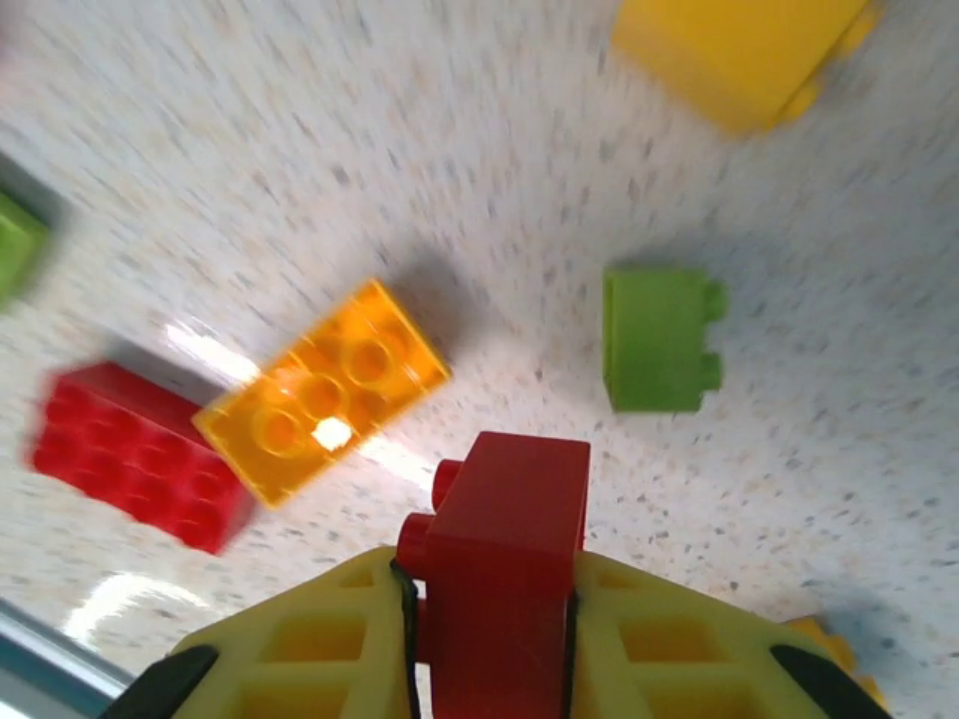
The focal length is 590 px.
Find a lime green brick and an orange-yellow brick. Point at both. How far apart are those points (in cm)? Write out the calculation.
Lime green brick: pixel (24, 232), depth: about 16.3 cm
Orange-yellow brick: pixel (364, 363), depth: about 14.8 cm
Offset across the image: about 10.5 cm
Depth offset = 16.3 - 14.8 = 1.5 cm
Total distance = sqrt(offset across the image^2 + depth offset^2) = sqrt(10.5^2 + 1.5^2) = 10.6 cm
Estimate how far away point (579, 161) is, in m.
0.150
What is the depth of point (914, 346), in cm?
14.9
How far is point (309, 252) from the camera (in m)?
0.164
